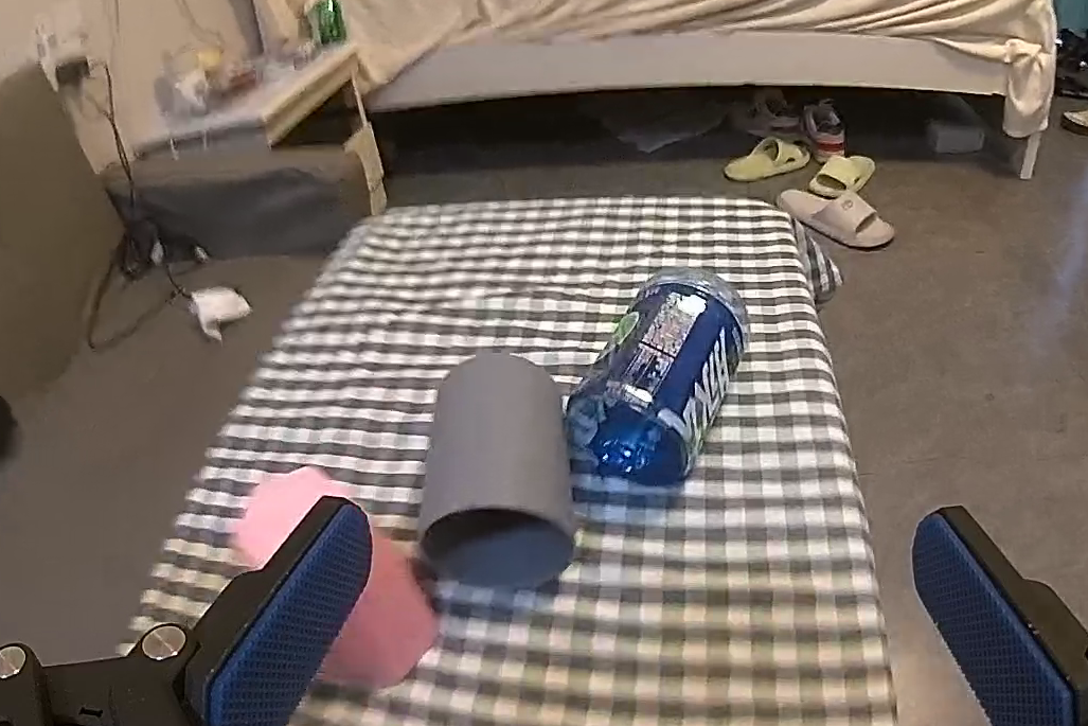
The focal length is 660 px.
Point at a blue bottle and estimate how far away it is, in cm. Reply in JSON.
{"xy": [667, 374], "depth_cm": 32.1}
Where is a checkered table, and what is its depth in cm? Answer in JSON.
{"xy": [646, 719], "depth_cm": 24.3}
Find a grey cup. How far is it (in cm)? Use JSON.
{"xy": [498, 470], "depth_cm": 27.3}
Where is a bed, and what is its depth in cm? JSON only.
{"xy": [667, 19], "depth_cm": 149.0}
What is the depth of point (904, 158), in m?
1.762
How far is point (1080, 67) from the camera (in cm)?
266.1
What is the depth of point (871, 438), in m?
1.002
